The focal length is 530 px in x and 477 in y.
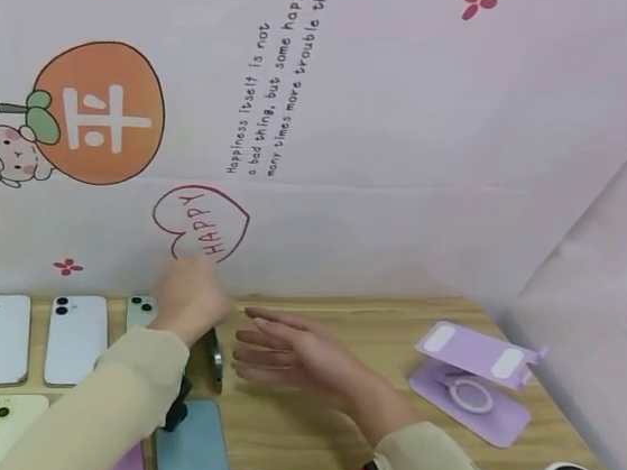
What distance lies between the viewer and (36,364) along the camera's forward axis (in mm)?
532

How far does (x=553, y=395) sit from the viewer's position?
72.9 cm

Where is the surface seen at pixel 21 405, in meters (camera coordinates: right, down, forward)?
(-0.291, 0.194, 0.483)

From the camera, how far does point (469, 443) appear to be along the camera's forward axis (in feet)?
2.086

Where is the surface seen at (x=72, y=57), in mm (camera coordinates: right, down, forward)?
(-201, -171, 427)

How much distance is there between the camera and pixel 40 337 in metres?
0.562

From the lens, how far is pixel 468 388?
2.253 feet

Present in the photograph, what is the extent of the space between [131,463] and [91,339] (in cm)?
17.6

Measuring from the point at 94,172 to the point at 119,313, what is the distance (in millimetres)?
219

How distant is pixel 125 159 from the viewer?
0.514 m

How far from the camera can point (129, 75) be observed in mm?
455

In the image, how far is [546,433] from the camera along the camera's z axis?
668mm

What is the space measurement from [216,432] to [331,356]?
154mm

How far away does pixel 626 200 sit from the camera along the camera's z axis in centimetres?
73.4

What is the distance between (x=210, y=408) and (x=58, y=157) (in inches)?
13.07

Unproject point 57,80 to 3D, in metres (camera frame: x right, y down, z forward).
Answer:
(-0.221, -0.154, 0.439)

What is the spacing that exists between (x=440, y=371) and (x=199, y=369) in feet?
0.951
